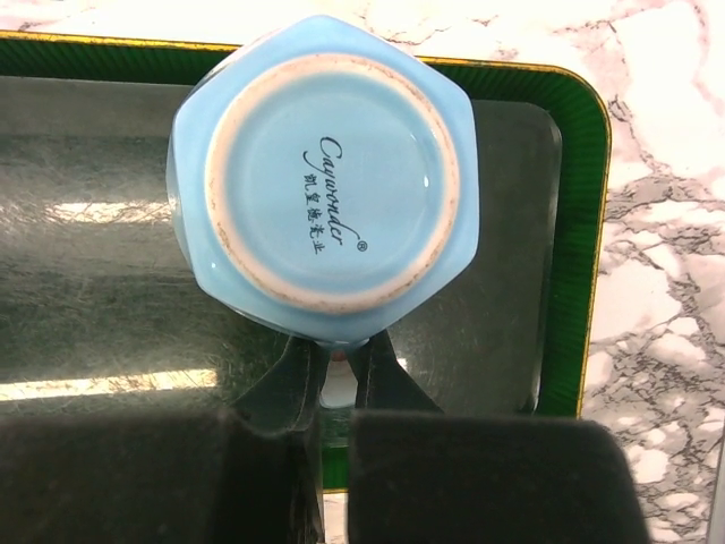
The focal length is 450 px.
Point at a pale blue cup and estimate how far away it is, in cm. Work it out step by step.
Location: (323, 169)
Edges: (182, 105), (468, 263)
Apparent size = √((468 − 182)² + (263 − 105)²) = 327 px
Real size ≈ 6.9 cm
Depth = focal length × real size ÷ apparent size = 450 × 6.9 ÷ 327 = 9.5 cm
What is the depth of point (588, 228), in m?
0.20
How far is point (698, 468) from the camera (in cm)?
25.0
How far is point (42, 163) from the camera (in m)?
0.18
